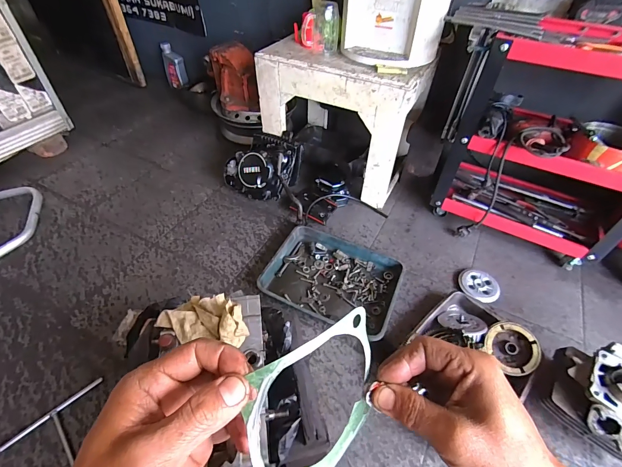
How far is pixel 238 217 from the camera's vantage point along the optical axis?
42.37 inches

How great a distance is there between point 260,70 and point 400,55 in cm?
42.1

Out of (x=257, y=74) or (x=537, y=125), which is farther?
(x=257, y=74)

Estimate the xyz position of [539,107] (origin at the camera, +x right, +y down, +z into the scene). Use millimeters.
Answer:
(701, -387, 980)

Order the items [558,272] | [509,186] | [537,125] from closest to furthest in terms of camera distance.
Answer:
1. [537,125]
2. [558,272]
3. [509,186]

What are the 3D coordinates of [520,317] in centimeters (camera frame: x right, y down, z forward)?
(56.1, 22.4, 85.7)

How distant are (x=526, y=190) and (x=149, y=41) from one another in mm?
1751

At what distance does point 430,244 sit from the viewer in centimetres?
102.6

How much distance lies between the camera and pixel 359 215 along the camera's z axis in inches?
43.45

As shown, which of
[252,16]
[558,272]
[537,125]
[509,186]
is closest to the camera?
[537,125]

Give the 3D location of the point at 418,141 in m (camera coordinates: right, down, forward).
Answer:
(0.356, -0.303, 1.059)

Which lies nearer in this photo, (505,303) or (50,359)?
(50,359)

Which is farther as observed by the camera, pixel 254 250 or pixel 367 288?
pixel 254 250

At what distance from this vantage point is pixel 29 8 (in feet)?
5.956

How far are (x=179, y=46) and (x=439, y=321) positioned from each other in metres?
1.629

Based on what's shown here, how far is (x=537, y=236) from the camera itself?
3.152 feet

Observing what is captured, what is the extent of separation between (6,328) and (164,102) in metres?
1.224

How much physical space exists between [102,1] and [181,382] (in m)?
1.854

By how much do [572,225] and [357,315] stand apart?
108.0 centimetres

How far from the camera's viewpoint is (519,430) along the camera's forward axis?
0.206 metres

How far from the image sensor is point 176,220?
1056mm

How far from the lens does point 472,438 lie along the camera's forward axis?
0.201 metres

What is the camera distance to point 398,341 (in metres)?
0.791
